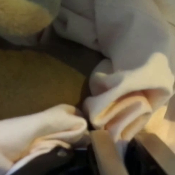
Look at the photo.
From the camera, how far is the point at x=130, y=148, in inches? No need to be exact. 6 inches
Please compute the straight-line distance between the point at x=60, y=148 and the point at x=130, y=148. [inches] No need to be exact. 2 inches
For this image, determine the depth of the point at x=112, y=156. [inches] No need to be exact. 4 inches
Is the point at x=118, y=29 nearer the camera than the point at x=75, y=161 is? no
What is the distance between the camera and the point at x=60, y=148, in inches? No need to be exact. 5 inches
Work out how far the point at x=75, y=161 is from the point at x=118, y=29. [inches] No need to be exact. 3 inches
